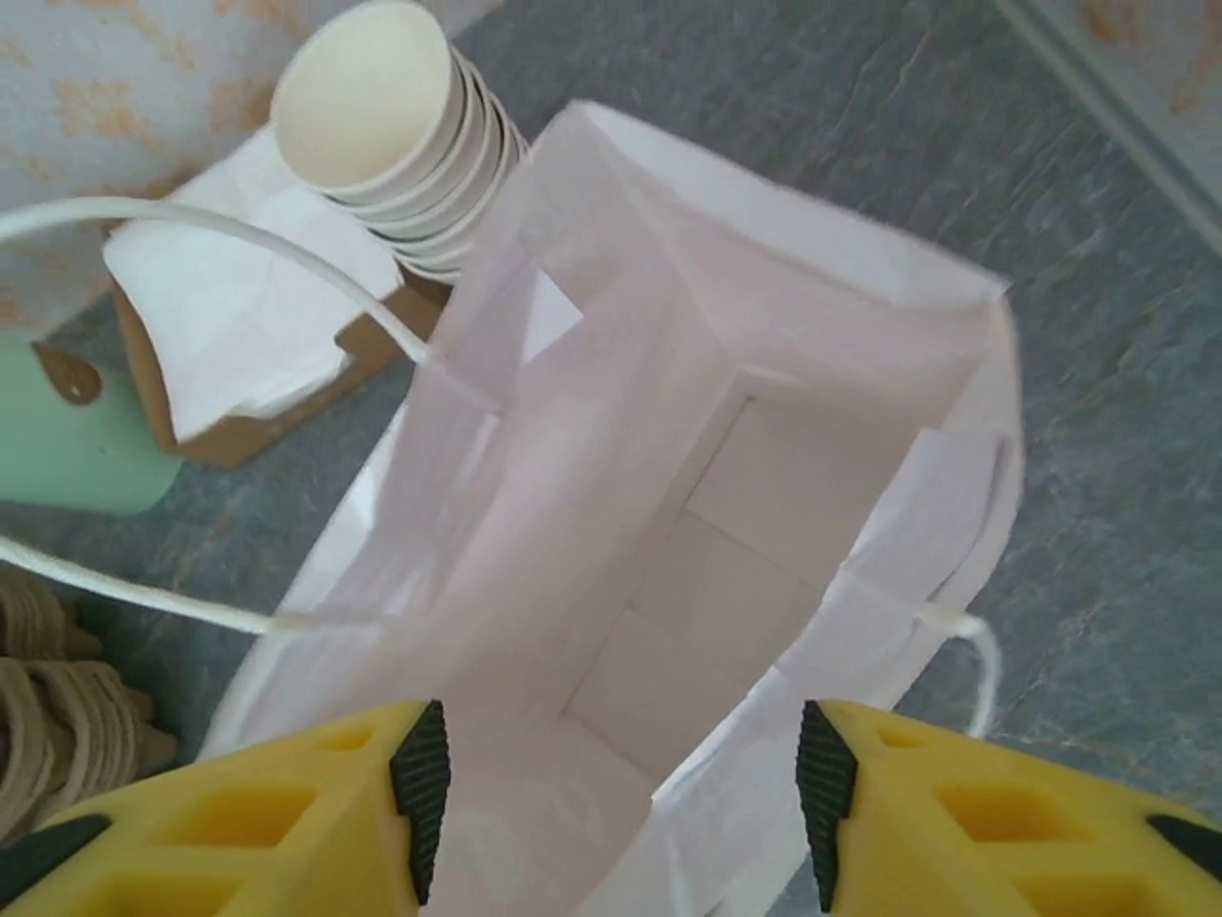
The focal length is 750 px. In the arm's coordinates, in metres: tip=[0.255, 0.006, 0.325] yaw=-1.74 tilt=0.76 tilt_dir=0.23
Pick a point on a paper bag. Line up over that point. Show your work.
Paper bag: at (745, 453)
Spot straight below the gripper: (834, 654)
Gap right in the picture ≈ -0.041 m
Gap up in the picture ≈ 0.108 m
Picture right, in the arm's axes = (cos(yaw), sin(yaw)) = (cos(-1.74), sin(-1.74)) = (-0.168, -0.986)
Picture up, in the arm's axes = (-sin(yaw), cos(yaw)) = (0.986, -0.168)
Move = gap right × picture right + gap up × picture up = -0.041 × (-0.168, -0.986) + 0.108 × (0.986, -0.168) = (0.113, 0.022) m
Goal = tip + move = (0.255, 0.006) + (0.113, 0.022) = (0.368, 0.028) m
Length of the move = √(0.113² + 0.022²) = 0.115 m
Already lined up (within 0.02 m)? 0.115 ≥ 0.02, so no
